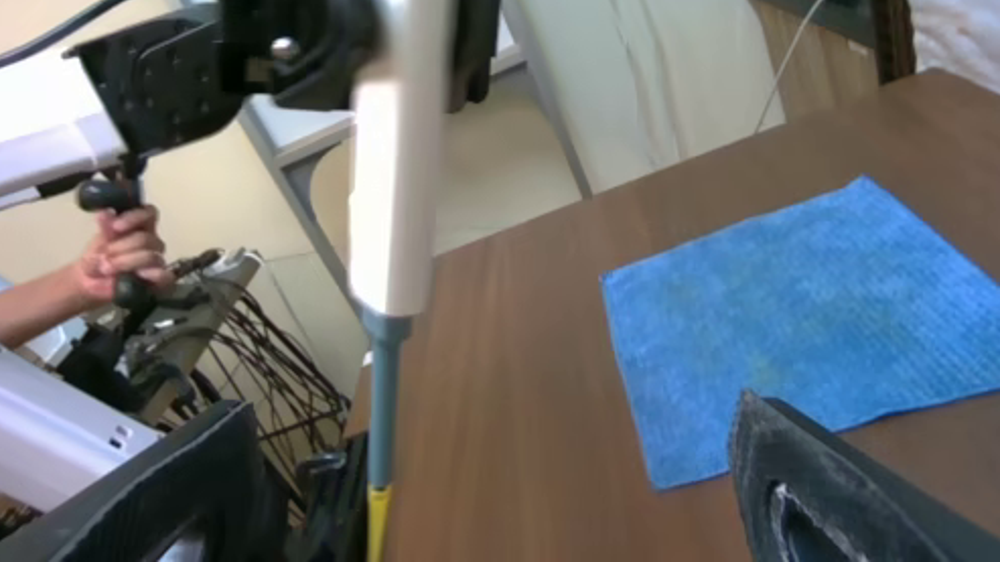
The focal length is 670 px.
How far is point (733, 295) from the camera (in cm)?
64.3
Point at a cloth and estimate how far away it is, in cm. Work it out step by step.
Position in the image: (818, 307)
Opposite edges: (623, 376), (977, 270)
Size in the image = √((977 − 623)² + (376 − 270)²) = 370 px
True size ≈ 30.5 cm
Distance = focal length × true size / size in the image = 670 × 30.5 / 370 = 55.2 cm
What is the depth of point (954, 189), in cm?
64.1
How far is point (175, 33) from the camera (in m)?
0.311
